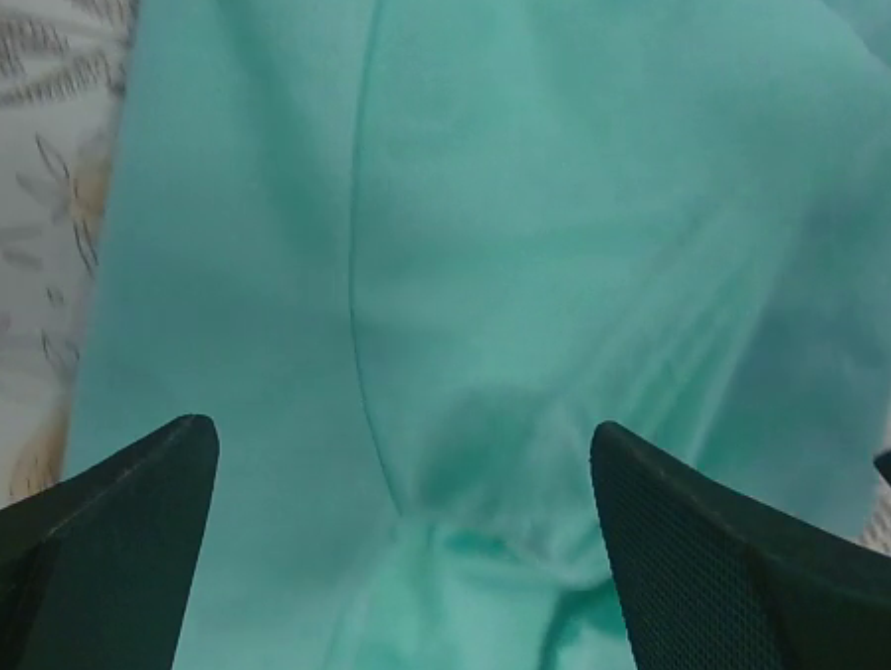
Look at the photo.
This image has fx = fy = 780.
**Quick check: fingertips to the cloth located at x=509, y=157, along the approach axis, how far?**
7.0 centimeters

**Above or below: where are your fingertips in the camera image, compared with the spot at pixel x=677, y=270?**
below

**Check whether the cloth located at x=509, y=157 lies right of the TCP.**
yep

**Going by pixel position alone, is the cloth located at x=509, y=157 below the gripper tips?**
nope

